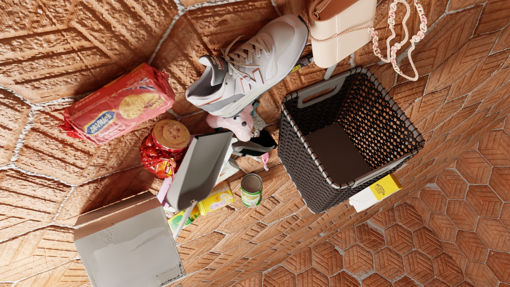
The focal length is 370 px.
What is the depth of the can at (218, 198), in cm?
103.5
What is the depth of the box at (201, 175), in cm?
84.5
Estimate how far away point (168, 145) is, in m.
0.655
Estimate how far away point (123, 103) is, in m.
0.520
